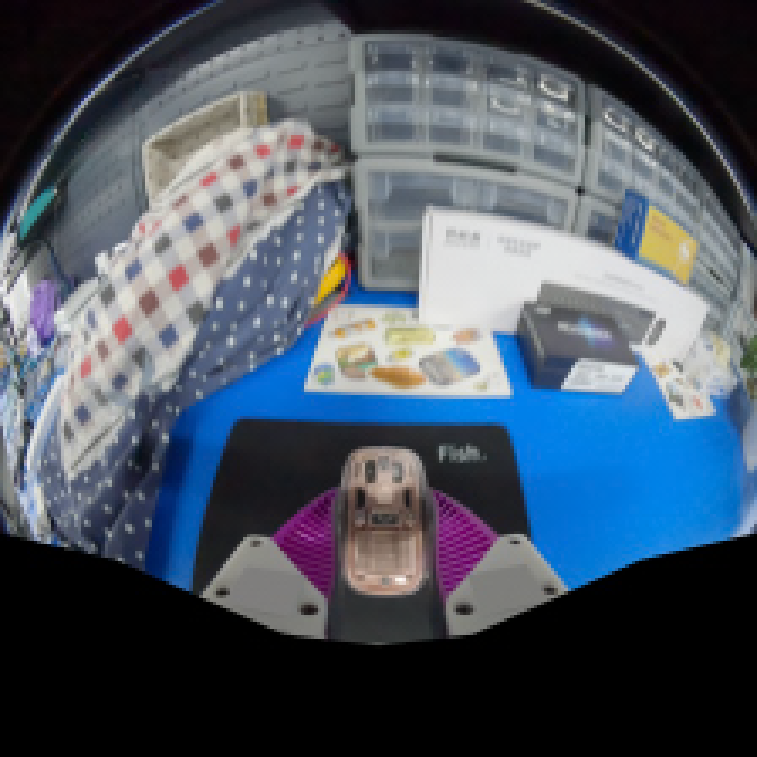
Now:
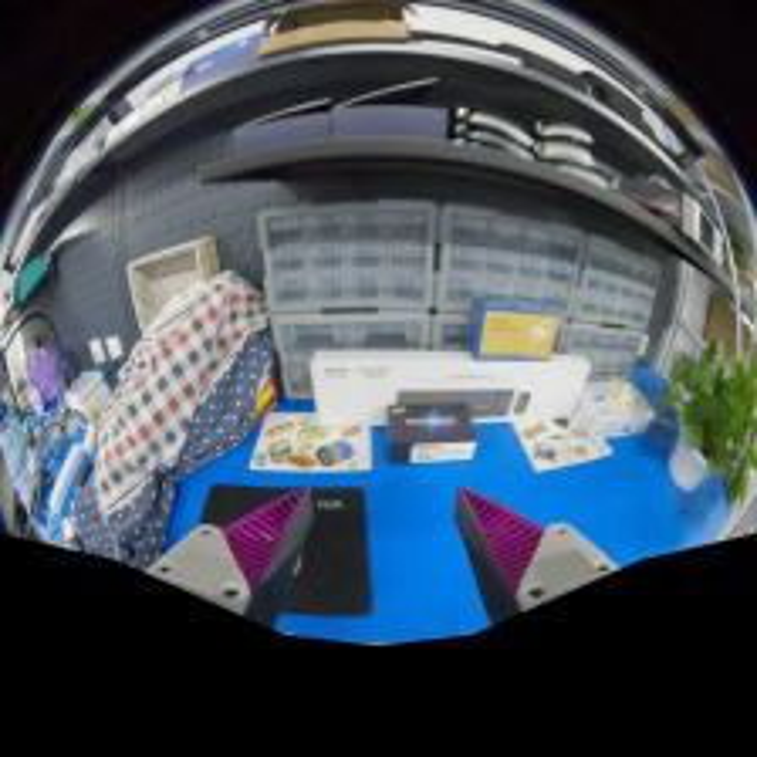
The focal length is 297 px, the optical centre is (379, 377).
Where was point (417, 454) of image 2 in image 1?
[574, 376]
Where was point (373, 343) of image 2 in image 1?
[507, 212]
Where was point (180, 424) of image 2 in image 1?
[188, 312]
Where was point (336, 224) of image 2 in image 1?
[464, 60]
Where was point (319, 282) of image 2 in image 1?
[435, 119]
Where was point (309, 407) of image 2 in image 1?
[397, 299]
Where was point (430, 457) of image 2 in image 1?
[587, 383]
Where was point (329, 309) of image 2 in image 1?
[447, 156]
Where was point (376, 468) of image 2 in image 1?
[518, 393]
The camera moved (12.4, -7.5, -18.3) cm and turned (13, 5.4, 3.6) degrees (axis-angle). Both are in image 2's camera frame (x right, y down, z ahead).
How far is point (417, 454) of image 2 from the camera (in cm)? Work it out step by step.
Same point in image 1: (574, 376)
Lens distortion: too large to triangulate
Depth: about 46.4 cm
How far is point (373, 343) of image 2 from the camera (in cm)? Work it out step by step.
Same point in image 1: (507, 212)
Lens distortion: too large to triangulate
Depth: about 53.4 cm
